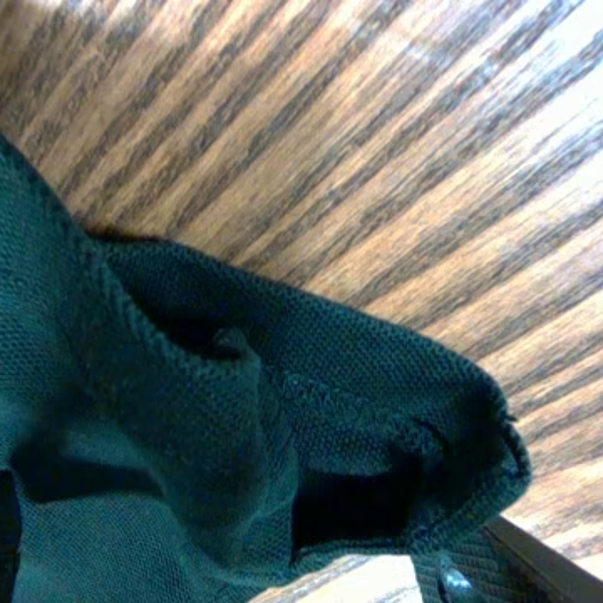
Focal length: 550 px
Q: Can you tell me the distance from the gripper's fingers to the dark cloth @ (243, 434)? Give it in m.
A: The fingertips are 0.030 meters from the dark cloth @ (243, 434).
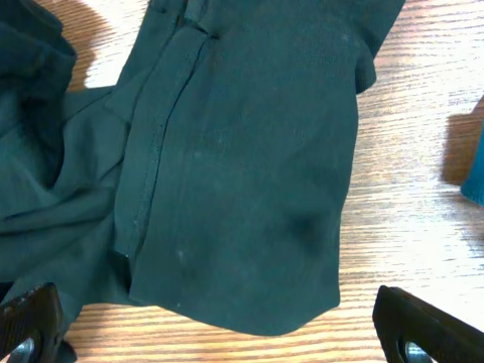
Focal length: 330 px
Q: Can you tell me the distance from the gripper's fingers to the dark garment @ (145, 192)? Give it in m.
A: The fingertips are 0.111 meters from the dark garment @ (145, 192).
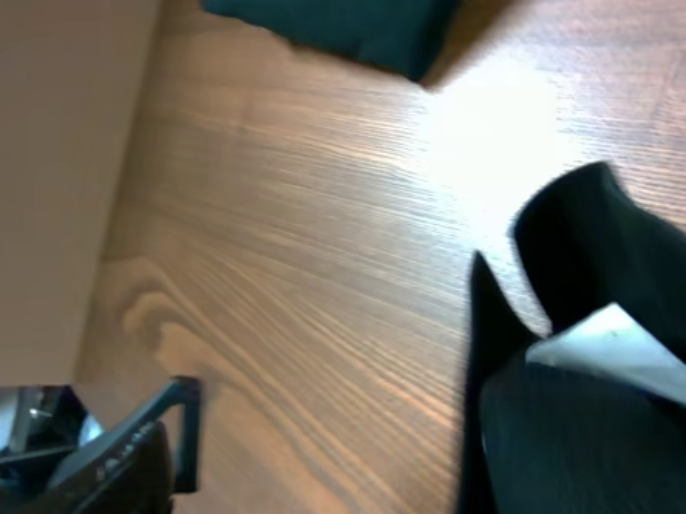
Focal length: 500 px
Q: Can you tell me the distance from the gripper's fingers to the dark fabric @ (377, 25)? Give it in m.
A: The fingertips are 0.311 meters from the dark fabric @ (377, 25).
